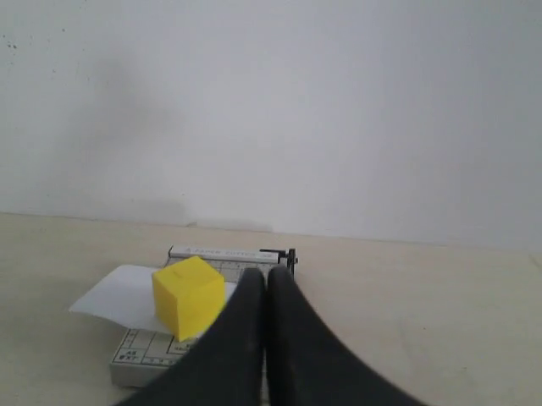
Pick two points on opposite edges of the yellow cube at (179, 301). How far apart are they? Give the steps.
Real size: about 9.2 cm
Edges: (155, 310), (224, 285)
Size in pixels = sqrt((224 - 155)^2 + (310 - 285)^2) = 73 px
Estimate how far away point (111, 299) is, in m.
0.54
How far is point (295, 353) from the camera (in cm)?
7.5
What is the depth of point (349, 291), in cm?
62.5
